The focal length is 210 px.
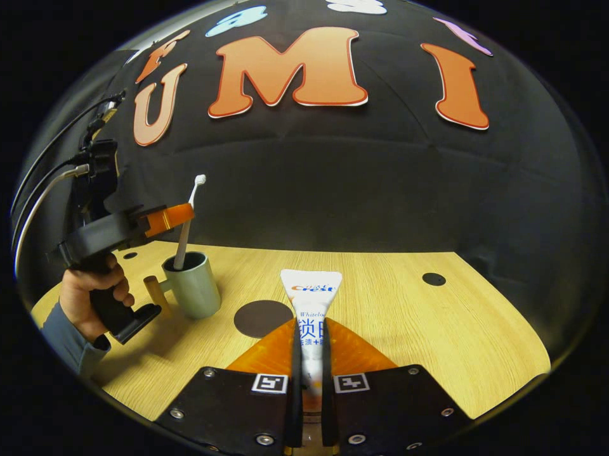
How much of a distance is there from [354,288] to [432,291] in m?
0.148

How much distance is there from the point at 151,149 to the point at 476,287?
915 mm

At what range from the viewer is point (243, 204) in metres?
0.466

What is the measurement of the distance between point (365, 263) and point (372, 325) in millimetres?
188

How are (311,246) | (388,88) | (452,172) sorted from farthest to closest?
(311,246) → (452,172) → (388,88)

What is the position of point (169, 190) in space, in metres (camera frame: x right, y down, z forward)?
(-0.396, -0.128, 0.490)

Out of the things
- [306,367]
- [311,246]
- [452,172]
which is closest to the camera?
[306,367]

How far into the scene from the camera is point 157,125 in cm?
39.8

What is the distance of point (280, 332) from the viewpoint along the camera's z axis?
0.116m

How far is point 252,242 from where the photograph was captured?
511 mm

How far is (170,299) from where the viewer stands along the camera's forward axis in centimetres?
29.4

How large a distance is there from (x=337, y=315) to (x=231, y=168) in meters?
0.404

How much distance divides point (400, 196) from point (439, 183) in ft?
0.316

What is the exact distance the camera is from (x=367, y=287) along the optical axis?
1.096 ft

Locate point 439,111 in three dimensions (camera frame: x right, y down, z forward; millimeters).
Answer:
(270, -273, 273)

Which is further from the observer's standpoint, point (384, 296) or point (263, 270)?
point (263, 270)

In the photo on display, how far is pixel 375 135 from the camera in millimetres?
338

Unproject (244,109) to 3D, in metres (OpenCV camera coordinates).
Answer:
(-0.130, -0.292, 0.354)

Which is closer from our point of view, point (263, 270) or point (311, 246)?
point (263, 270)

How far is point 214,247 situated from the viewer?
1.726 ft

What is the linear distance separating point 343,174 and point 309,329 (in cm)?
34.5

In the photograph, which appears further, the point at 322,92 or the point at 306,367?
the point at 322,92

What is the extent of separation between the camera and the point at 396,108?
0.981ft
